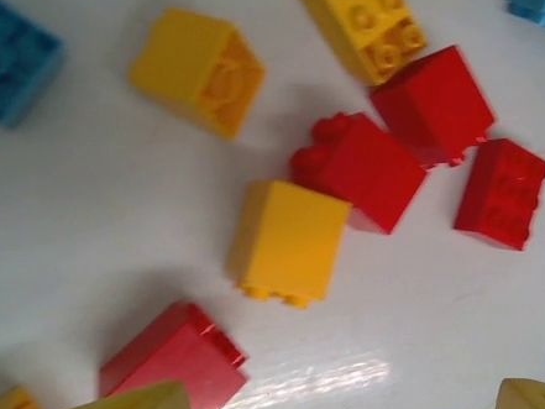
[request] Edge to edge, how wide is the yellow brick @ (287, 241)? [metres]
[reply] Maybe 0.039 m.
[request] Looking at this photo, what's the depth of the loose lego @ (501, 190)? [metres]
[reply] Roughly 0.228 m from the viewpoint.
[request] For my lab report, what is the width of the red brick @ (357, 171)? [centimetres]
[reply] Best guess: 3.1 cm.
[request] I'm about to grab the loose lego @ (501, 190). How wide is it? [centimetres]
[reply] 3.7 cm or so.
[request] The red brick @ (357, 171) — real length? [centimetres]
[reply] I'd say 4.8 cm.
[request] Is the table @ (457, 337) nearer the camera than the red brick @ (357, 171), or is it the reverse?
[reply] The red brick, I think.
